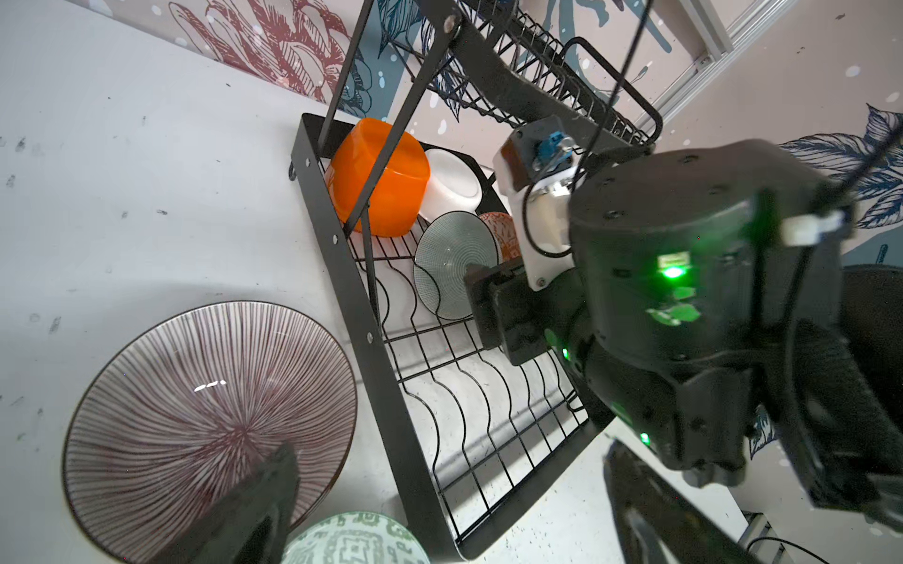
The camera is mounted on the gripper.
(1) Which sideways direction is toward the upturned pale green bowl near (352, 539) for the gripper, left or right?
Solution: left
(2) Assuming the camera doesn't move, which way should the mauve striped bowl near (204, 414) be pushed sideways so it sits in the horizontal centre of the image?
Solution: right
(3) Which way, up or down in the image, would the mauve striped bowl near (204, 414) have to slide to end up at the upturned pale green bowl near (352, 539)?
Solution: down
